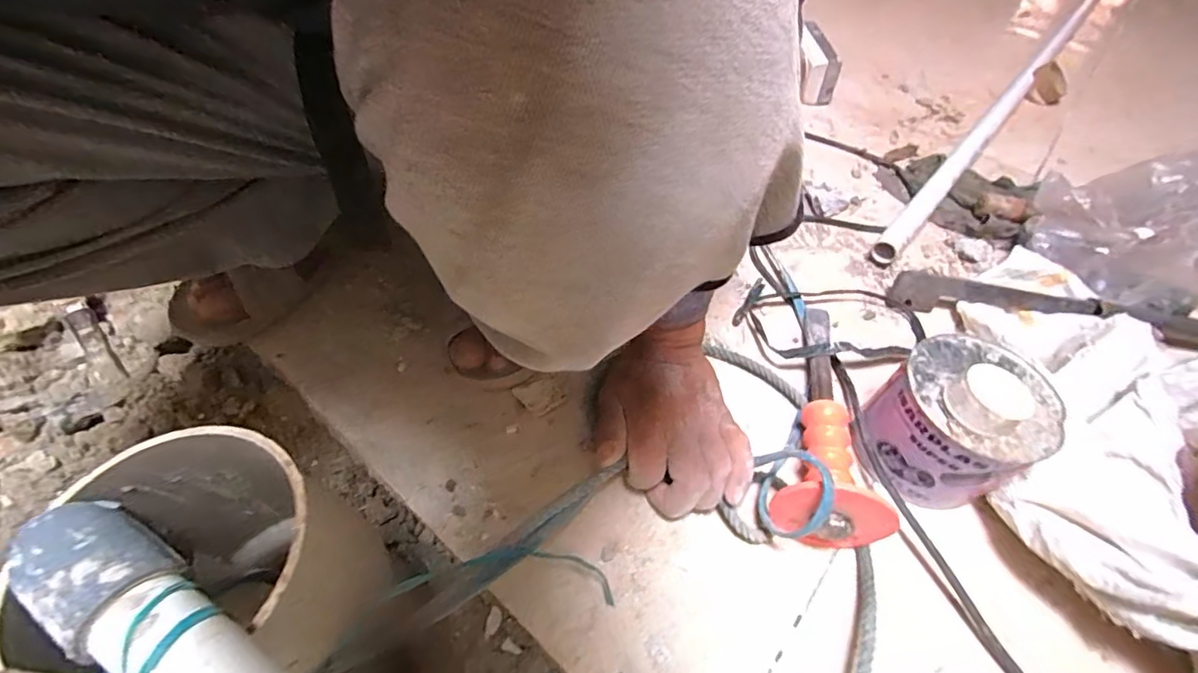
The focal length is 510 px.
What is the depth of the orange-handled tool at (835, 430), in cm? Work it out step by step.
Edges: (806, 311), (887, 538)
Actual size across the line of sight: about 19.1 cm
Size in pixels = sqrt((887 - 806)^2 + (538 - 311)^2) = 241 px
Depth = focal length * actual size / size in pixels = 510 * 19.1 / 241 = 40.4 cm
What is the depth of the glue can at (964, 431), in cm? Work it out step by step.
Edges: (884, 466), (1045, 373)
Actual size across the line of sight: about 13.0 cm
Size in pixels = sqrt((1045 - 884)^2 + (466 - 373)^2) = 186 px
Depth = focal length * actual size / size in pixels = 510 * 13.0 / 186 = 35.6 cm
